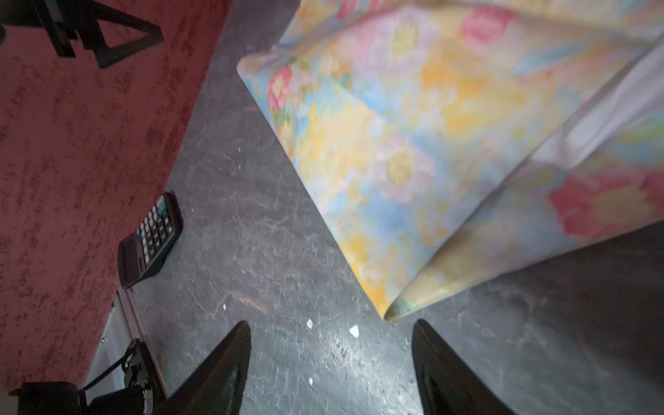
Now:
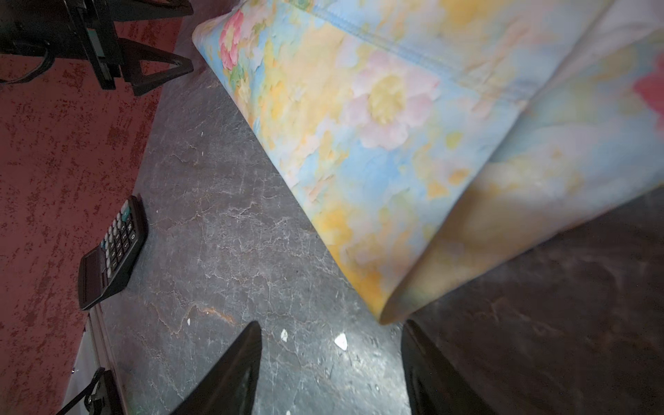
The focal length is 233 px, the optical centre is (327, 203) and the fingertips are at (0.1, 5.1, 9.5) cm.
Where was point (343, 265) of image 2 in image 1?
[360, 279]
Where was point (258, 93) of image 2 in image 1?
[300, 137]
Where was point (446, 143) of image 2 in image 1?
[437, 209]
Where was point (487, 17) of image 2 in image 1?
[469, 133]
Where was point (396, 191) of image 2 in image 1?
[402, 234]
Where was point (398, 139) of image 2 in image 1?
[406, 198]
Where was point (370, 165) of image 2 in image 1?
[385, 211]
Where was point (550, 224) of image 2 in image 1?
[497, 268]
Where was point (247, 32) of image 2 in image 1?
[295, 89]
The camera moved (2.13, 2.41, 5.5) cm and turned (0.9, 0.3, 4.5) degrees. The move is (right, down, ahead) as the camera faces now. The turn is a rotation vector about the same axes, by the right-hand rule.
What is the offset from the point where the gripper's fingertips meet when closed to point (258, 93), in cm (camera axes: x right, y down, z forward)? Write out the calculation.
Same point in image 1: (300, 137)
Lens distortion: small
Corrected for the turn = (300, 137) rotated by (-0.9, -0.3, -4.5) degrees = (294, 143)
Disparity in y = 143 - 93 = 50 px
Pixels from centre = 143 - 203 = -60 px
Depth = (focal length × move down - pixels from centre × move ahead) / disparity = (233 × 2.41 - (-60) × 5.5) / 50 = (561.53 - (-330)) / 50 = 891.53 / 50 = 17.8 cm
Right of the camera ≈ -5.3 cm
Down from the camera ≈ -7.8 cm
From the fingertips = (right, down, depth) - fingertips = (-5.3, -7.8, 17.8) - (0.1, 5.1, 9.5) = (-5.4, -12.9, 8.3) cm
Between the fingers? no
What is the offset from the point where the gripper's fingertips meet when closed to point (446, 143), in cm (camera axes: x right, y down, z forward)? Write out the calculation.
Same point in image 1: (437, 209)
Lens distortion: small
Corrected for the turn = (437, 209) rotated by (-0.9, -0.3, -4.5) degrees = (436, 204)
Disparity in y = 204 - 143 = 61 px
Pixels from centre = 204 - 203 = 1 px
Depth = (focal length × move down - pixels from centre × move ahead) / disparity = (233 × 2.41 - 1 × 5.5) / 61 = (561.53 - 5.5) / 61 = 556.03 / 61 = 9.1 cm
Right of the camera ≈ 4.7 cm
Down from the camera ≈ -2.2 cm
From the fingertips = (right, down, depth) - fingertips = (4.7, -2.2, 9.1) - (0.1, 5.1, 9.5) = (4.6, -7.3, -0.4) cm
Between the fingers? no
